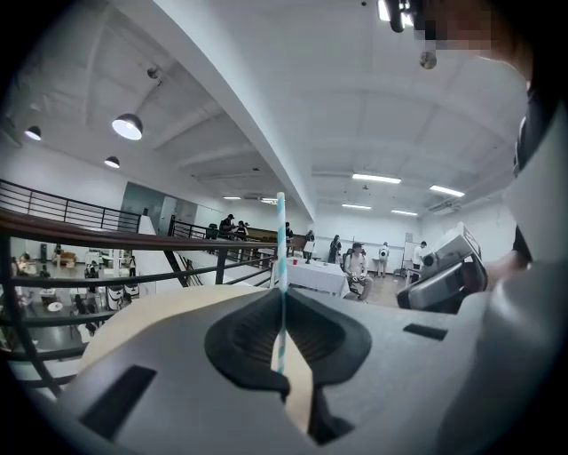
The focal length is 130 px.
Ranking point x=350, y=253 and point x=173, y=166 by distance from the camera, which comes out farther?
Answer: Point x=173, y=166 is deeper.
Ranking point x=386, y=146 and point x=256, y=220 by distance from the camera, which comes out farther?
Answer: Point x=256, y=220 is deeper.
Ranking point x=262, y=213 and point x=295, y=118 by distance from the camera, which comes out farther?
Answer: Point x=262, y=213 is deeper.
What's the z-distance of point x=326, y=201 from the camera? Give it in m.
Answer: 6.6 metres from the camera.
